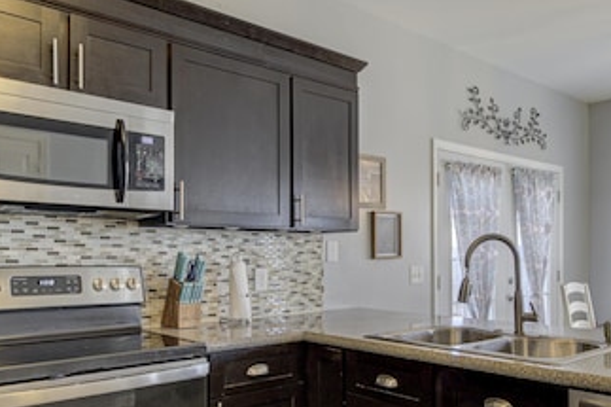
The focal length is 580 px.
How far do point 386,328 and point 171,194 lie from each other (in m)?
1.05

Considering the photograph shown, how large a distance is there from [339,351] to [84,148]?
1.21 metres

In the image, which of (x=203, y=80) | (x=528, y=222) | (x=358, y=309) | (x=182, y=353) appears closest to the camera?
(x=182, y=353)

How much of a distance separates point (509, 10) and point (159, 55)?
227 centimetres

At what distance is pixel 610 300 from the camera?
17.2 feet

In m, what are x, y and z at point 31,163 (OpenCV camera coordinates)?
(-0.90, -0.12, 2.10)

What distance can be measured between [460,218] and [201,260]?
2.26 meters

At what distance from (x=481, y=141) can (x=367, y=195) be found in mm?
1366

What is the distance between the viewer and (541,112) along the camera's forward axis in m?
5.11

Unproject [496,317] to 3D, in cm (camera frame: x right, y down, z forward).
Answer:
(155, 91, 446)

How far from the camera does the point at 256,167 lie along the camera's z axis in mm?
2702

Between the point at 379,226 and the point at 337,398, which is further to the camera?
the point at 379,226

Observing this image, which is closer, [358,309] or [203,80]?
[203,80]

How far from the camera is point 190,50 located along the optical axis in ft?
8.36

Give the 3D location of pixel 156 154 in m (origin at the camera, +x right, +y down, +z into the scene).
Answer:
(-0.56, -0.18, 2.37)

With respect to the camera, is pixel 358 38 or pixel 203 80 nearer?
pixel 203 80

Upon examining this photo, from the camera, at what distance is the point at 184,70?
2520mm

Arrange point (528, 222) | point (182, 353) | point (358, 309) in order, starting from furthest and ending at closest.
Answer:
point (528, 222) → point (358, 309) → point (182, 353)

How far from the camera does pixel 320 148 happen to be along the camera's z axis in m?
2.96

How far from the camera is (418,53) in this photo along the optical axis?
4.07m

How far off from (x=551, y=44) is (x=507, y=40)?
13.8 inches

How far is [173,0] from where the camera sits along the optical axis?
249 cm

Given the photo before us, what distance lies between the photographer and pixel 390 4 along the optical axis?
12.0ft
